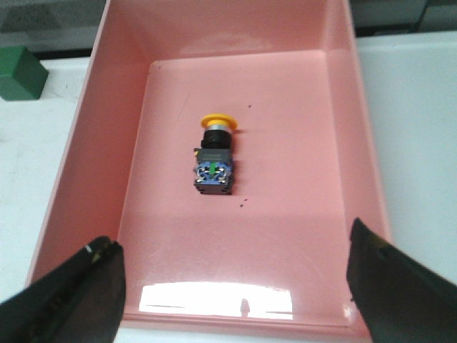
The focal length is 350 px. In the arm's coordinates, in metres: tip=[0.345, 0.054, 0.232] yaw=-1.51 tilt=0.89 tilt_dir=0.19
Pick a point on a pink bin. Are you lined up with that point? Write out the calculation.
Pink bin: pixel (218, 264)
Going straight down, the gripper lands at: (275, 323)
Error right in the picture ~ -0.048 m
Error up in the picture ~ 0.049 m
Picture right, in the arm's axes = (cos(yaw), sin(yaw)) = (cos(-1.51), sin(-1.51)) = (0.061, -0.998)
Picture up, in the arm's axes = (-sin(yaw), cos(yaw)) = (0.998, 0.061)
Move = error right * picture right + error up * picture up = -0.048 * (0.061, -0.998) + 0.049 * (0.998, 0.061) = (0.046, 0.051) m
Target = tip + move = (0.345, 0.054) + (0.046, 0.051) = (0.391, 0.105) m
Distance to move = sqrt(0.046**2 + 0.051**2) = 0.069 m
Lined up (within 0.02 m)? 0.069 >= 0.02, so no
